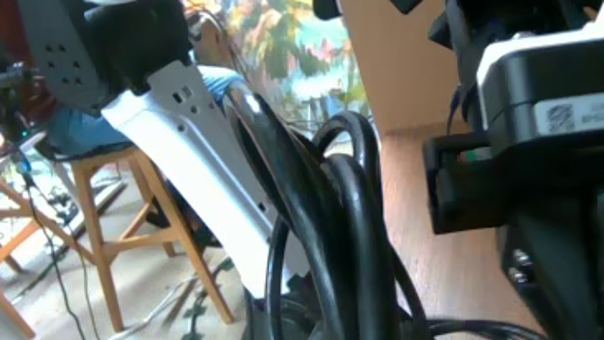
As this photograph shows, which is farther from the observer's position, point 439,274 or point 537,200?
point 439,274

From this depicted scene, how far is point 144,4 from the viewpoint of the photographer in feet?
1.292

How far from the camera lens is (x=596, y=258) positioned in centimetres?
16.6

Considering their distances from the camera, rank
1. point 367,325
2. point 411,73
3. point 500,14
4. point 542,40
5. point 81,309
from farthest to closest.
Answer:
point 81,309 > point 411,73 > point 500,14 > point 542,40 > point 367,325

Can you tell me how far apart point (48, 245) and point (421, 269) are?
2485 mm

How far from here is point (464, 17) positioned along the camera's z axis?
231 millimetres

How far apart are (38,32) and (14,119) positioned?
1.201 meters

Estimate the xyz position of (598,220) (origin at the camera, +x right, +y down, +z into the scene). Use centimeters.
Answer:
(9.8, 1.7, 16.6)

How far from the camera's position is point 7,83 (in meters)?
1.386

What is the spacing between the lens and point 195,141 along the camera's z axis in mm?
412

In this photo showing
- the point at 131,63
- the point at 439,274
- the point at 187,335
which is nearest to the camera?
the point at 131,63

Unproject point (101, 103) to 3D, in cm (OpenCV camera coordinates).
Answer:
(-13.7, -4.7, 39.4)

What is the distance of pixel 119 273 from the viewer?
2412 millimetres

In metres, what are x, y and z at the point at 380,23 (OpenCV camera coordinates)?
(0.132, -0.244, 0.881)

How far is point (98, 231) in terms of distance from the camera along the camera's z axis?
1967 mm

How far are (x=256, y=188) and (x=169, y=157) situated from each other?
0.069 metres

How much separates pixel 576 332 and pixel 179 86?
327 mm

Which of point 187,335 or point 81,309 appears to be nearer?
point 187,335

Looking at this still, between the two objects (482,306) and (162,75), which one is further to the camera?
(482,306)

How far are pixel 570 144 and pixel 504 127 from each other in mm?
18

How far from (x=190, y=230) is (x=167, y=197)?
0.152 metres

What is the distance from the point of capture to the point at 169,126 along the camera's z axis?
1.320ft

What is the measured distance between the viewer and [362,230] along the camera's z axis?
0.084 meters
